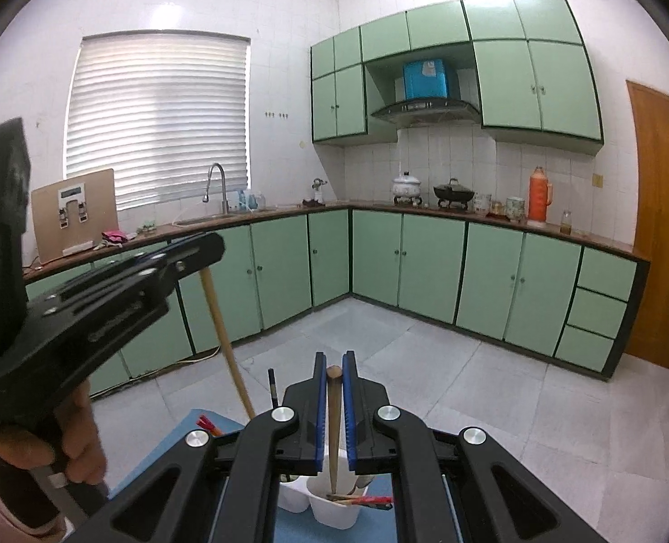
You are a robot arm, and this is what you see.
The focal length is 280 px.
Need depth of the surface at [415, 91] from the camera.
67.3 in.
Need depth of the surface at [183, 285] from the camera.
52.1 in.
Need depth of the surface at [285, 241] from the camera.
69.0 in.
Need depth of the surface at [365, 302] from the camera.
88.2 in.
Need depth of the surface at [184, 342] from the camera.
54.1 in.
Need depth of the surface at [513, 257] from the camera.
52.9 in.
